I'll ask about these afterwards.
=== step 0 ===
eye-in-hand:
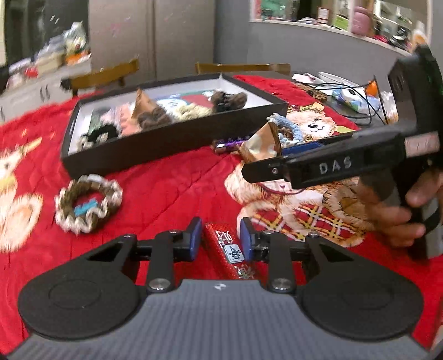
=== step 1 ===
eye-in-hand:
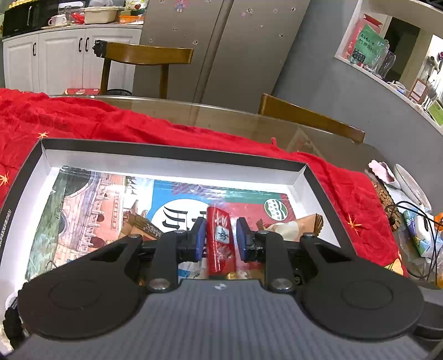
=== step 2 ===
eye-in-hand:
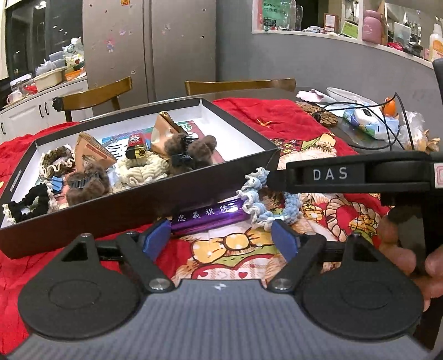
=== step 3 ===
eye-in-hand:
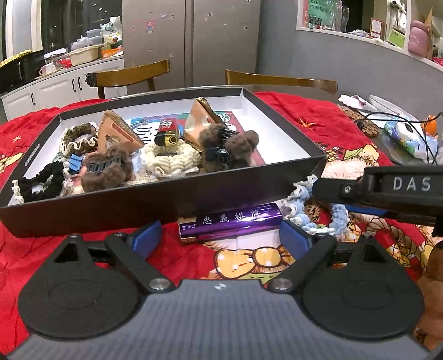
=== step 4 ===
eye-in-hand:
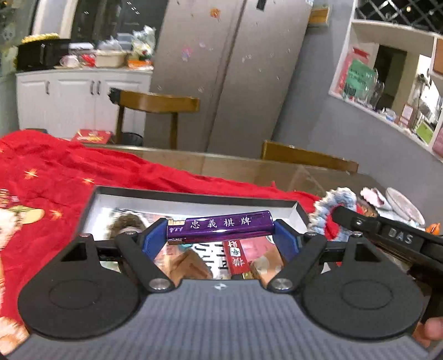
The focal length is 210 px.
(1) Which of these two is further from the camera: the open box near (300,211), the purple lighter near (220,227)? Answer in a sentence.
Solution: The open box is deeper.
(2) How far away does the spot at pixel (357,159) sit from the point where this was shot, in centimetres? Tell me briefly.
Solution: Approximately 90.2 centimeters.
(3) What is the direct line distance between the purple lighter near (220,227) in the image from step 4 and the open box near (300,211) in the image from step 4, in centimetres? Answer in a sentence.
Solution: That's roughly 23.3 centimeters.
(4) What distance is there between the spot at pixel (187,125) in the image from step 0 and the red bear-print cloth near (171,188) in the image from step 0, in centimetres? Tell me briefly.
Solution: Approximately 7.8 centimeters.
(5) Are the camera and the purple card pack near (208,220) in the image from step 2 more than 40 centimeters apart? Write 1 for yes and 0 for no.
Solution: 0
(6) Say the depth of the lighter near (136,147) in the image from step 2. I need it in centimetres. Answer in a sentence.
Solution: I'd say 22.5 centimeters.
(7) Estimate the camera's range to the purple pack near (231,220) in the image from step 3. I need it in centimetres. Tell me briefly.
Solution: Roughly 15.7 centimeters.
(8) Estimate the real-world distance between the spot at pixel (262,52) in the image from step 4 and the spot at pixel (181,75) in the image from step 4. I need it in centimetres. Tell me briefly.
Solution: 54.5 centimeters
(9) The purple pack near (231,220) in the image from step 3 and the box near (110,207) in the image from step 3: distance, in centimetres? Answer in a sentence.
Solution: That's roughly 9.1 centimeters.
